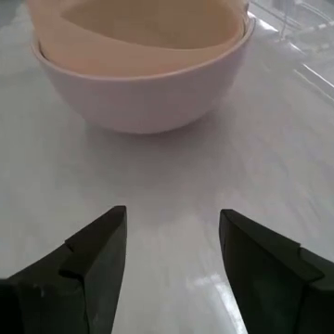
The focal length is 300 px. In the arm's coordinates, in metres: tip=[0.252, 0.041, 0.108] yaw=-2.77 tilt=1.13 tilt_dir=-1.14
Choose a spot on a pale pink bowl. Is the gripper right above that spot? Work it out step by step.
Pale pink bowl: at (144, 93)
Where the gripper would land: (184, 311)
Offset right in the picture ~ -0.013 m
Offset up in the picture ~ 0.117 m
Picture right, in the arm's axes = (cos(yaw), sin(yaw)) = (cos(-2.77), sin(-2.77)) = (-0.932, -0.363)
Picture up, in the arm's axes = (-sin(yaw), cos(yaw)) = (0.363, -0.932)
Move = offset right * picture right + offset up * picture up = -0.013 * (-0.932, -0.363) + 0.117 * (0.363, -0.932) = (0.055, -0.104) m
Target = tip + move = (0.252, 0.041) + (0.055, -0.104) = (0.307, -0.063) m
Length of the move = sqrt(0.055**2 + (-0.104)**2) = 0.118 m
Lined up (within 0.02 m)? 0.118 >= 0.02, so no
